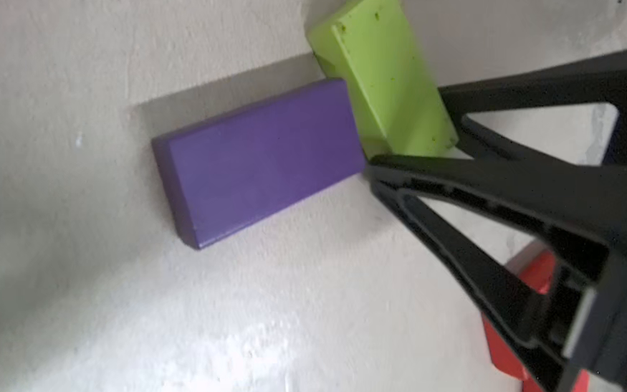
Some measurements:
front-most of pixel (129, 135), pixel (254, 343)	pixel (129, 135)
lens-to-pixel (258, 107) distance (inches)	5
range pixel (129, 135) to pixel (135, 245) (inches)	1
